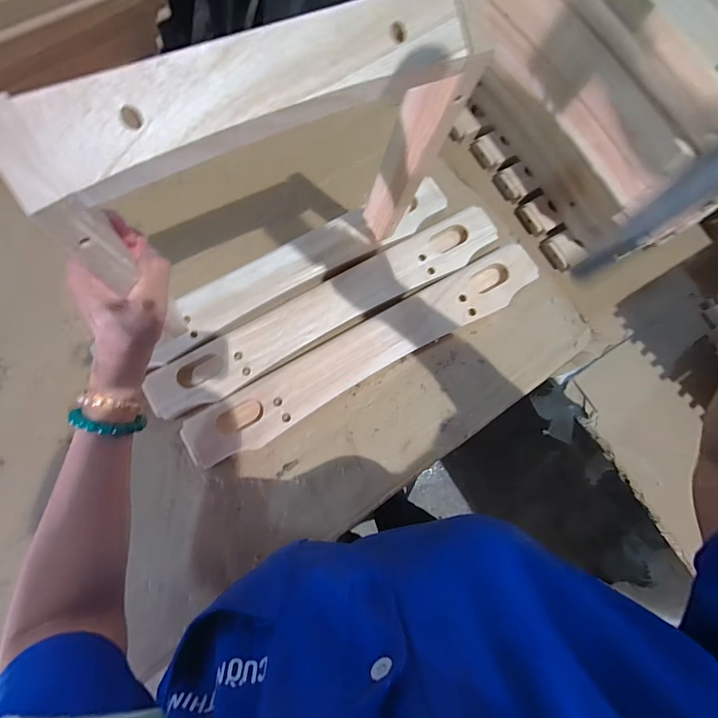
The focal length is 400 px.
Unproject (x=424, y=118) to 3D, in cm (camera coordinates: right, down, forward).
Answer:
(5.4, -19.6, 32.3)

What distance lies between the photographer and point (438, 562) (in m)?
0.259

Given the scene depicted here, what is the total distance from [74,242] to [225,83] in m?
0.123

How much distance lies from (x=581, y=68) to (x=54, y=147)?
0.613 metres

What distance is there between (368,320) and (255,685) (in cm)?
37.9

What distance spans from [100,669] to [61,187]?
31.4 centimetres

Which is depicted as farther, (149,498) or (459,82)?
(149,498)

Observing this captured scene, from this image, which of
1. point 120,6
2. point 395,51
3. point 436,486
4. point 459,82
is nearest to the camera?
point 395,51

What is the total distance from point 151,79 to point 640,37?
53.2cm

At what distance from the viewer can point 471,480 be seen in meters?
1.257

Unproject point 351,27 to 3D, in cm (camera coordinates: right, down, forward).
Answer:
(-0.4, -18.7, 22.5)

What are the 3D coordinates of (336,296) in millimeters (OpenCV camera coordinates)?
(-29, -80, 507)

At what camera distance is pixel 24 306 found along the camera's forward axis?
0.511m

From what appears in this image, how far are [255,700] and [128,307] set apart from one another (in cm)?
26.6

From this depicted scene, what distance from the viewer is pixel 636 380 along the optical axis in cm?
64.3

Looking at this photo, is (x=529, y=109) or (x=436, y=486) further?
(x=436, y=486)

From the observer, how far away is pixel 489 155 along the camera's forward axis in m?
0.689

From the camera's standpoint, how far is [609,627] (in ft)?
0.635

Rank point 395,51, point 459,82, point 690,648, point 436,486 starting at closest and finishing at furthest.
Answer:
point 690,648 < point 395,51 < point 459,82 < point 436,486

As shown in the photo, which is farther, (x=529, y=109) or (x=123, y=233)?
(x=529, y=109)

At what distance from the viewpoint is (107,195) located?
0.702 feet

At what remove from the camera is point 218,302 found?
492 millimetres

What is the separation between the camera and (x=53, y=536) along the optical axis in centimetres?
29.6
